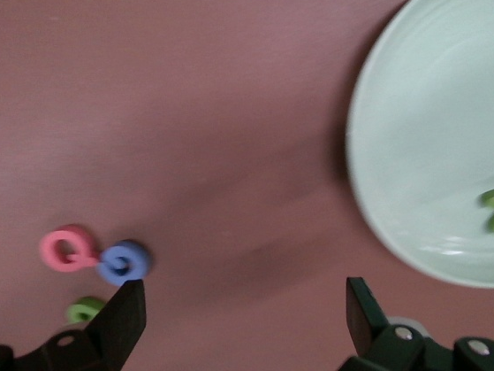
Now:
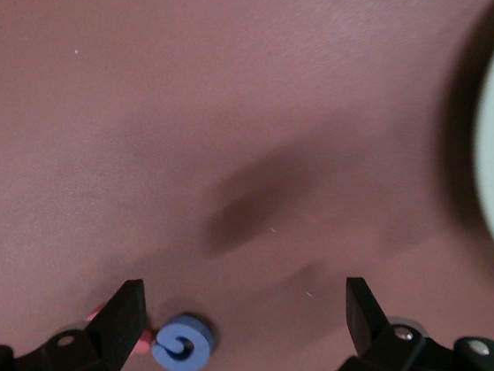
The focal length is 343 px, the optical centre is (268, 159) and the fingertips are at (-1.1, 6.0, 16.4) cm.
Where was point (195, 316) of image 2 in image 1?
[137, 242]
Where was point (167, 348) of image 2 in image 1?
[110, 265]
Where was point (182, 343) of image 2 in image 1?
[123, 262]
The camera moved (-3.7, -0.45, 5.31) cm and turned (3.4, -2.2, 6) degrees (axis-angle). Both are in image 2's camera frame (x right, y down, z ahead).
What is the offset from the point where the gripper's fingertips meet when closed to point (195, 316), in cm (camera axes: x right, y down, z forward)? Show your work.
Match in image 1: (137, 242)
Lens distortion: small
With the camera's turn undone = (137, 242) rotated by (-3.4, 2.2, -6) degrees = (160, 275)
Parallax in y = 275 − 316 = -41 px
Pixels from centre = 275 − 159 = 116 px
Depth = (focal length × move down − pixels from centre × move ahead) ÷ parallax = (343 × (-0.45) − 116 × 5.31) ÷ (-41) = (-154.35 − 615.96) ÷ (-41) = -770.31 ÷ (-41) = 18.8 cm
Right of the camera = (x − centre x) × depth ÷ focal length = (195 − 268) × 18.8 ÷ 343 = -4.0 cm
Down from the camera = (y − centre y) × depth ÷ focal length = (316 − 159) × 18.8 ÷ 343 = 8.6 cm
From the fingertips = (right, down, depth) − fingertips = (-4.0, 8.6, 18.8) − (-1.1, 6.0, 16.4) = (-2.9, 2.6, 2.4) cm
Would the fingertips close on that exact spot? no
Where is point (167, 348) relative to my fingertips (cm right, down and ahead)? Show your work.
Match in image 1: (110, 265)
Lens distortion: small
With the camera's turn undone = (110, 265) rotated by (-3.4, 2.2, -6) degrees = (135, 301)
Parallax in y = 301 − 348 = -47 px
Pixels from centre = 301 − 159 = 142 px
Depth = (focal length × move down − pixels from centre × move ahead) ÷ parallax = (343 × (-0.45) − 142 × 5.31) ÷ (-47) = (-154.35 − 754.02) ÷ (-47) = -908.37 ÷ (-47) = 19.3 cm
Right of the camera = (x − centre x) × depth ÷ focal length = (167 − 268) × 19.3 ÷ 343 = -5.7 cm
Down from the camera = (y − centre y) × depth ÷ focal length = (348 − 159) × 19.3 ÷ 343 = 10.6 cm
From the fingertips = (right, down, depth) − fingertips = (-5.7, 10.6, 19.3) − (-1.1, 6.0, 16.4) = (-4.6, 4.6, 2.9) cm
Would the fingertips close on that exact spot? no
